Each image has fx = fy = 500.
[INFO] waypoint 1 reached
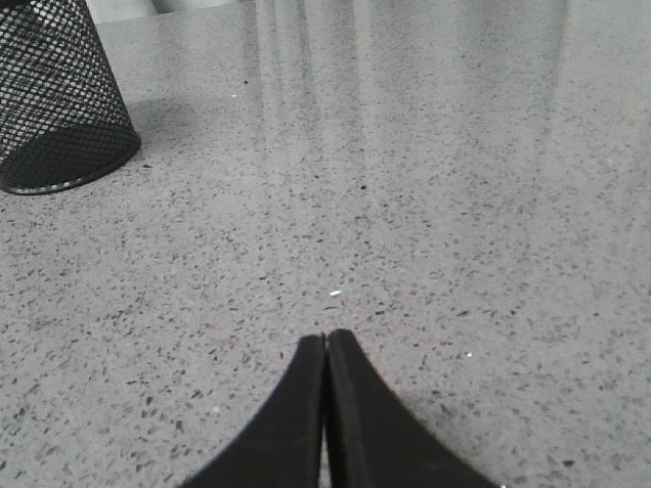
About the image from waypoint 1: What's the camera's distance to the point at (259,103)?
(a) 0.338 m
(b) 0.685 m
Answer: a
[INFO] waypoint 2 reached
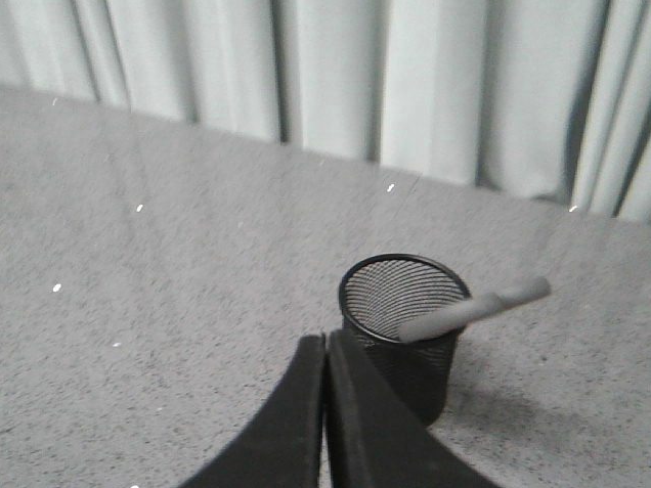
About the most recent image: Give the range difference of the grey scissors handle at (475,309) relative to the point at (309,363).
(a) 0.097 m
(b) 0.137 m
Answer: b
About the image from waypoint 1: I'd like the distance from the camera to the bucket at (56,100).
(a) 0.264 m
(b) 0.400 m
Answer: a
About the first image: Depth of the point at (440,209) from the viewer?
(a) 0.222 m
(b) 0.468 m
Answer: a
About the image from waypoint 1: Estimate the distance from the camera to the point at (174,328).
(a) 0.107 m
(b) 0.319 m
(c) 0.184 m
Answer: c
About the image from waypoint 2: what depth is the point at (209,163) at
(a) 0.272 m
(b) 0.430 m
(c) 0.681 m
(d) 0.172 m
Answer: c
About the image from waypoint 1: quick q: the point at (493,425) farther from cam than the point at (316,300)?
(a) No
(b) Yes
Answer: a
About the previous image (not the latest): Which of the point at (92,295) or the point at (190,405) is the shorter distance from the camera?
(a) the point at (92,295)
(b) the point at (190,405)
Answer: b
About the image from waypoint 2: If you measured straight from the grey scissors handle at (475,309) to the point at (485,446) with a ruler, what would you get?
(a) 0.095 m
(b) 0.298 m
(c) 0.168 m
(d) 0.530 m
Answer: c
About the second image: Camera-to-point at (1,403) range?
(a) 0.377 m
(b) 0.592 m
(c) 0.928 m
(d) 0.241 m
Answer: a
